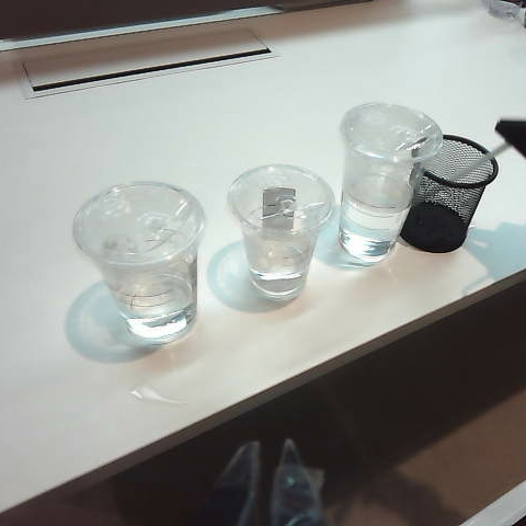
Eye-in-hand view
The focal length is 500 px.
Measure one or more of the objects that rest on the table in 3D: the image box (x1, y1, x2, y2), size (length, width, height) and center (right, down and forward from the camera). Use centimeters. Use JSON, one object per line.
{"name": "clear plastic cup", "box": [73, 182, 204, 343], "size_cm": [8.6, 7.8, 13.0], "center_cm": [-9.4, 1.0, 44.3]}
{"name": "clear plastic cup", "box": [228, 164, 334, 300], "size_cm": [8.7, 8.3, 11.0], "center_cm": [1.7, -2.3, 48.8]}

